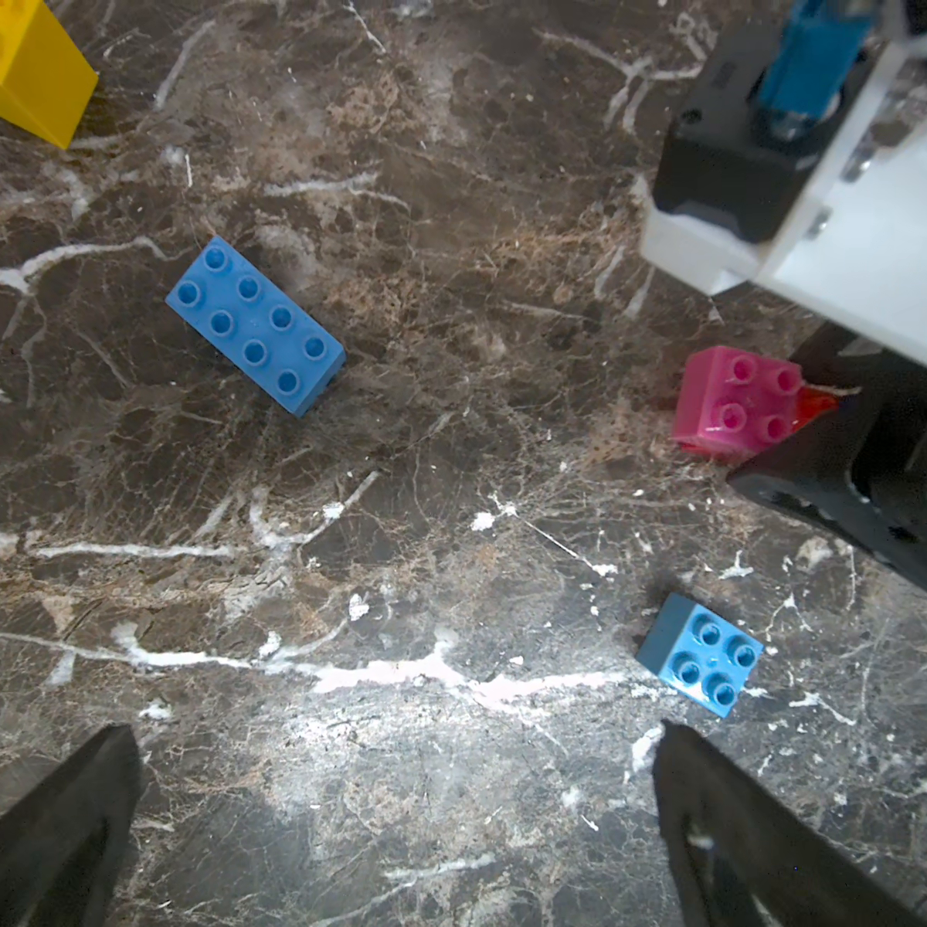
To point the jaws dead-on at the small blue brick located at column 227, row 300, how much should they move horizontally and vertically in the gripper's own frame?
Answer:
6.3 centimeters to the left and 5.1 centimeters up
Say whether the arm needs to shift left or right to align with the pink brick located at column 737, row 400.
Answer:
right
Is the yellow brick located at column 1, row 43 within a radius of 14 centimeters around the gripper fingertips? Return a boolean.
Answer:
false
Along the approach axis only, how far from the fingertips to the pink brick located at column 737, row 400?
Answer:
~11.4 centimeters
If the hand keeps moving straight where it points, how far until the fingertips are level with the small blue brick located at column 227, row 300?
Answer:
~14.0 centimeters
